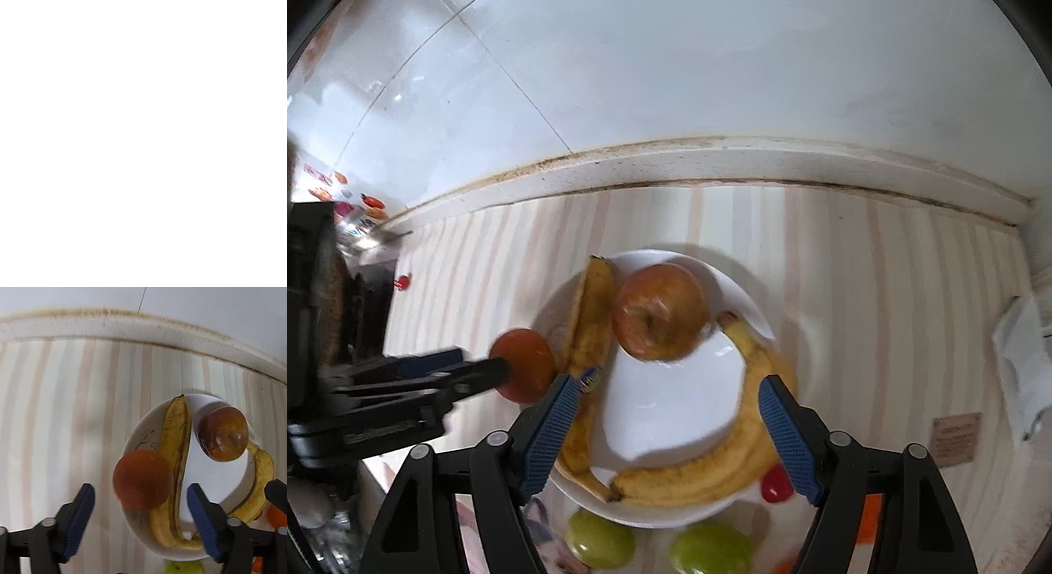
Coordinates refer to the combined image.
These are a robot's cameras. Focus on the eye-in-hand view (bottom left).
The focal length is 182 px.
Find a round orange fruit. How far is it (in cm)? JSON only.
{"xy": [142, 480], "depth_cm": 14.9}
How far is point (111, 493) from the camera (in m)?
0.214
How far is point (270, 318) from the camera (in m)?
0.162
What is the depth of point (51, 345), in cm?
22.1
